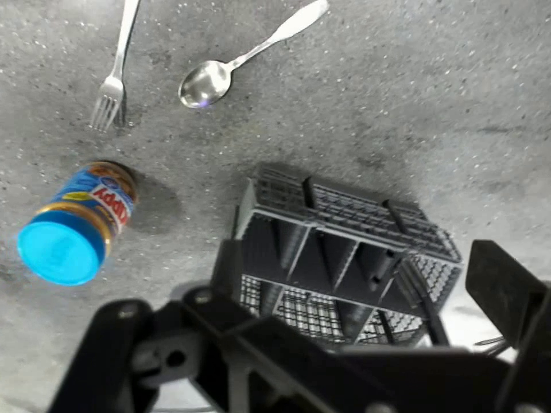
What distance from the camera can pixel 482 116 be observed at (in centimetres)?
45.5

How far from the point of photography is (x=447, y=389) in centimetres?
8.5

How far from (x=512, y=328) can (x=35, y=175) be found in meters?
0.500

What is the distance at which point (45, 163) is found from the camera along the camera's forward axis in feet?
1.557

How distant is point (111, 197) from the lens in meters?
0.426

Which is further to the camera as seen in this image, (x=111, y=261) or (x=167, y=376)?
(x=111, y=261)

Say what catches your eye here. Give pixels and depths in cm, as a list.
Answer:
- grey cutlery basket (351,214): 41.7 cm

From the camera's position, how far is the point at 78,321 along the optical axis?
1.967 ft

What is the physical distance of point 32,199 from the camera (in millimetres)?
498

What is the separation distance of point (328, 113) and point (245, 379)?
38.4 centimetres

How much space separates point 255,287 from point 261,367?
0.387 m

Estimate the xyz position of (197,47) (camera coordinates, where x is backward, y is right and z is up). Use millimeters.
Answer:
(-415, -77, 156)

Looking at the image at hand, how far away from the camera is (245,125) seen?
17.90 inches

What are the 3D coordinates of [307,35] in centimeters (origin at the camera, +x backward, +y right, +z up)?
(-41.0, 3.1, 16.7)

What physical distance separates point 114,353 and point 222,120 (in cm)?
38.2

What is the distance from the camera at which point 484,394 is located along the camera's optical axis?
0.272 ft

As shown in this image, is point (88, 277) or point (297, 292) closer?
point (88, 277)

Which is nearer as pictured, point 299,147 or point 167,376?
point 167,376
